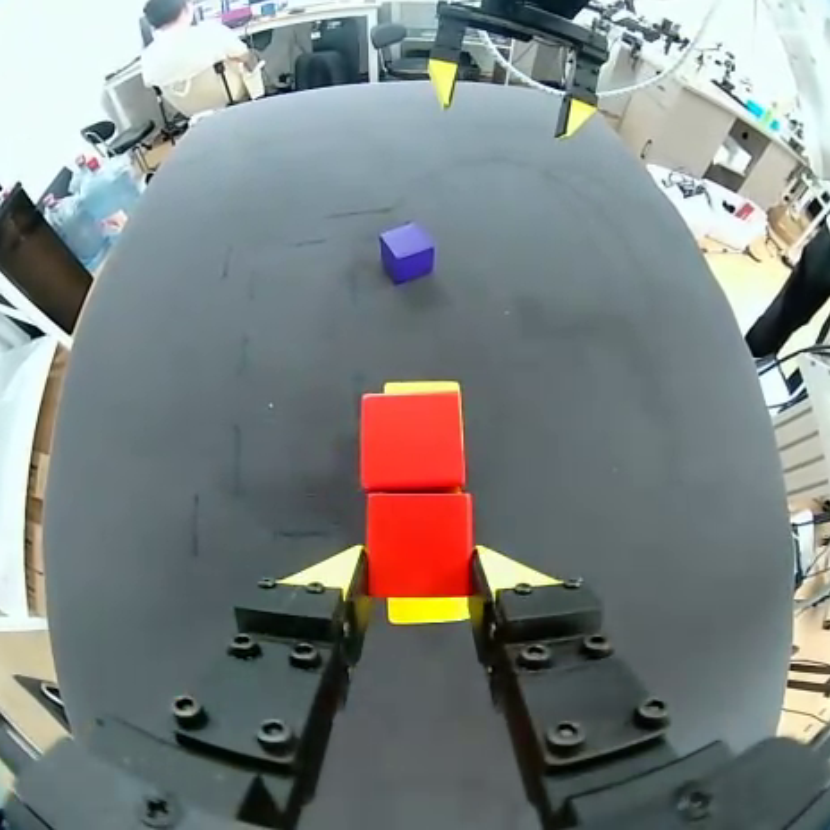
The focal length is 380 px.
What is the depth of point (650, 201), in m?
0.35
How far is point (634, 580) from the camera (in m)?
0.21
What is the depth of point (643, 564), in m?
0.21
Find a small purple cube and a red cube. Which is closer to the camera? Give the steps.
Small purple cube: pixel (406, 247), depth ≈ 25.7 cm
Red cube: pixel (419, 533), depth ≈ 10.0 cm
Depths: 10.0 < 25.7
Closer: red cube
